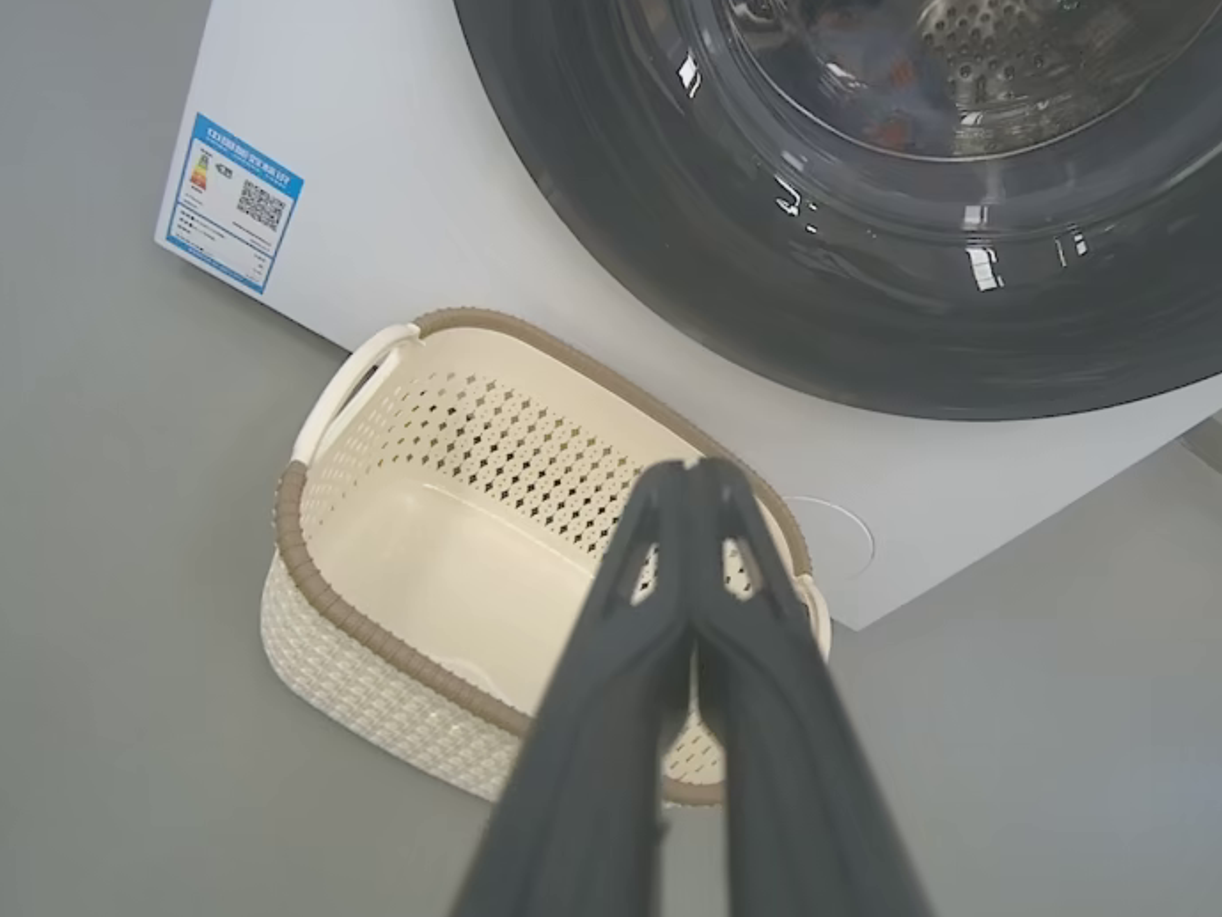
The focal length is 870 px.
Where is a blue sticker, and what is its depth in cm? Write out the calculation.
Position in the image: (240, 187)
Endpoints: (178, 185), (288, 225)
Size in pixels = sqrt((288 - 178)^2 + (225 - 185)^2) = 117 px
Physical size ≈ 7.3 cm
Distance from the camera = focal length * physical size / size in pixels = 870 * 7.3 / 117 = 54.3 cm
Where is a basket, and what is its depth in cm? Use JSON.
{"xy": [476, 449], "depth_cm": 58.0}
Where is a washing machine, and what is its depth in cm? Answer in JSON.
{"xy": [949, 62], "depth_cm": 44.9}
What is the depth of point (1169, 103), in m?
0.428
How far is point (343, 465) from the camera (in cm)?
49.7
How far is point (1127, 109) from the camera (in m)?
0.438
